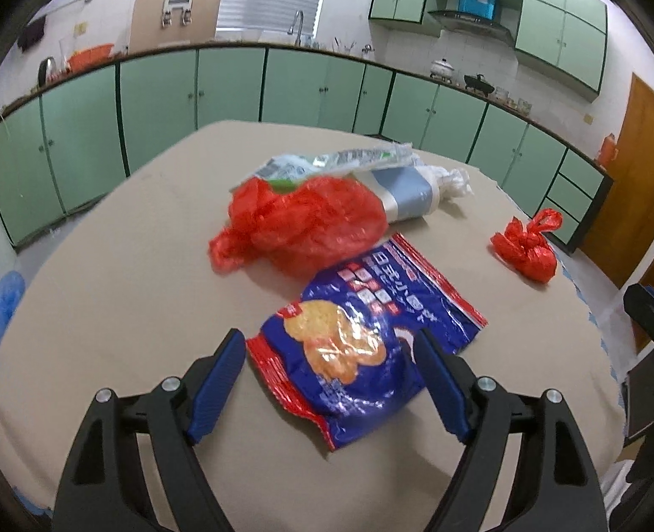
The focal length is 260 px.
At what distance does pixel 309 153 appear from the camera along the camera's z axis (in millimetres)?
346

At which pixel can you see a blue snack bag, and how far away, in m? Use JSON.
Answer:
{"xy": [363, 349], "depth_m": 0.124}

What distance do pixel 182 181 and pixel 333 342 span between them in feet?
0.805

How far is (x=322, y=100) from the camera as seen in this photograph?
64.77 inches

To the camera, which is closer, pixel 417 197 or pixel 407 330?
pixel 407 330

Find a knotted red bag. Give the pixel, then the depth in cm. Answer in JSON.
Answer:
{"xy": [526, 251], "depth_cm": 20.2}

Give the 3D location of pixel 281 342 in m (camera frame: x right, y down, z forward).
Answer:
(-0.023, 0.038, 0.123)

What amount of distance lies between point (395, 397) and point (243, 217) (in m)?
0.136

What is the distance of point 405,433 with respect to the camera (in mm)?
105

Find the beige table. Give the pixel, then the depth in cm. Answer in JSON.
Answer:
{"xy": [117, 294], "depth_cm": 13.7}

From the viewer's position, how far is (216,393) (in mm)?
78

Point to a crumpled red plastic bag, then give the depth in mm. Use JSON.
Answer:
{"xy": [303, 222], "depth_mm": 144}

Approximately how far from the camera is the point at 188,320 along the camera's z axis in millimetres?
136

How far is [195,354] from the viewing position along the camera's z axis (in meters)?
0.121

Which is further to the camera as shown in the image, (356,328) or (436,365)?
(356,328)

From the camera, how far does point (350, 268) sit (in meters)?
0.157

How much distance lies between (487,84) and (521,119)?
482mm

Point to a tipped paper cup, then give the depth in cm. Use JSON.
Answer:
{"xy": [405, 196], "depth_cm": 20.9}

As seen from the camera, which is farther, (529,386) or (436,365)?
(529,386)

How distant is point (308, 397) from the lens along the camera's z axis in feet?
0.347

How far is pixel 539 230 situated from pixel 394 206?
16.2 cm

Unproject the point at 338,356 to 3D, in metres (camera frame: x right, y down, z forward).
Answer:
(0.005, 0.043, 0.120)
